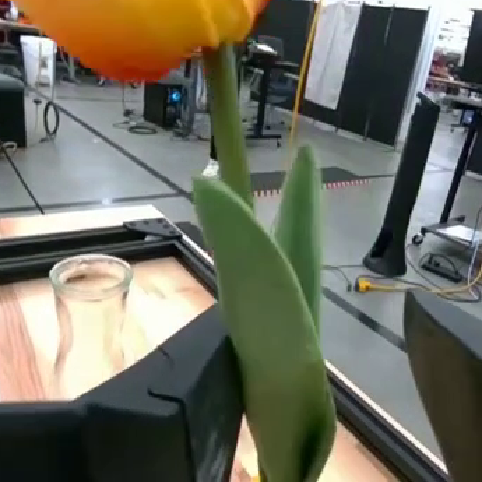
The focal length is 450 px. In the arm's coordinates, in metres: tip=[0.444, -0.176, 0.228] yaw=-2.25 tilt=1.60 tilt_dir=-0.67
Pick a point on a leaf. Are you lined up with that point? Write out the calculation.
Leaf: pixel (253, 341)
Spot straight below the gripper: below the picture
Error right in the picture ≈ -0.018 m
Error up in the picture ≈ -0.029 m, ignoring height (the point only appears above the landing spot because of the viewpoint)
Picture right, in the arm's axes = (cos(yaw), sin(yaw)) = (cos(-2.25), sin(-2.25)) = (-0.628, -0.778)
Picture up, in the arm's axes = (-sin(yaw), cos(yaw)) = (0.778, -0.628)
Move = error right * picture right + error up * picture up = -0.018 * (-0.628, -0.778) + (-0.029) * (0.778, -0.628) = (-0.011, 0.032) m
Target = tip + move = (0.444, -0.176) + (-0.011, 0.032) = (0.433, -0.144) m
Length of the move = sqrt((-0.011)^2 + 0.032^2) = 0.034 m
Lined up (within 0.02 m)? 0.034 >= 0.02, so no
